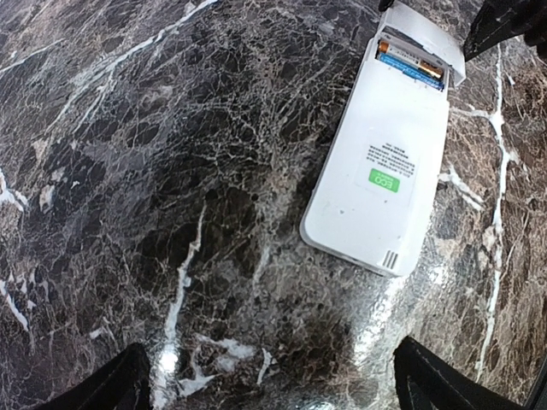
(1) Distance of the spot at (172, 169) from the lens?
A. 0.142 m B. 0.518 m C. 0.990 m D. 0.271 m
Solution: A
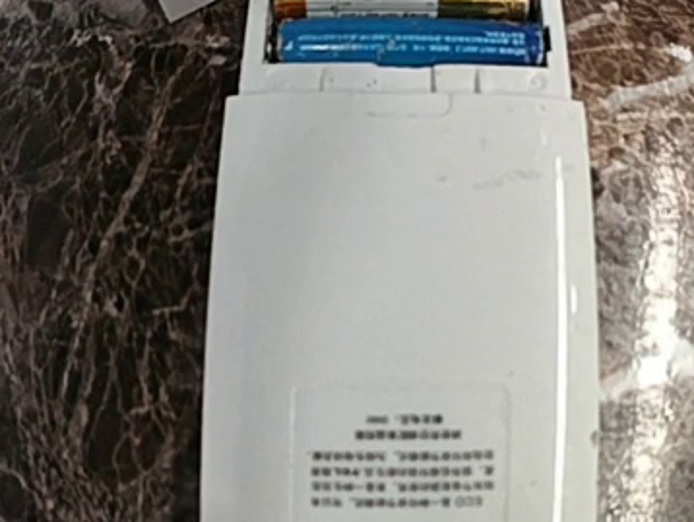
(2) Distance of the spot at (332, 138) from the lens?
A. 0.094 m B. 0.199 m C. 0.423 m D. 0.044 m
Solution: A
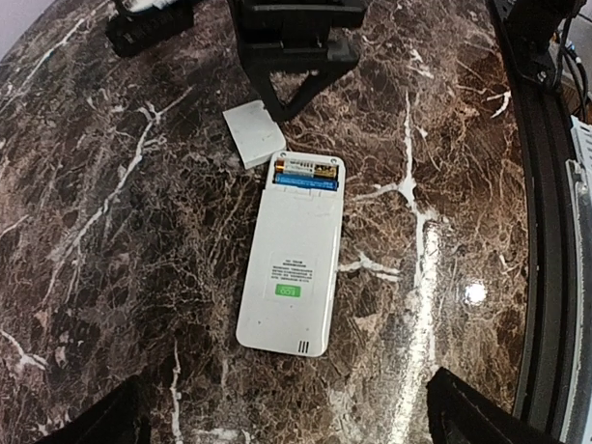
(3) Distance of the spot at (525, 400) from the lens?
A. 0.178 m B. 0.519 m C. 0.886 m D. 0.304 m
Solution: A
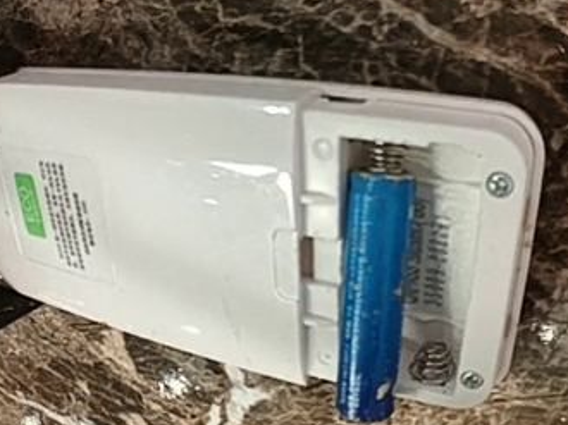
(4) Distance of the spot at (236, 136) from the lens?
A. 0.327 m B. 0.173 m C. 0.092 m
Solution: C
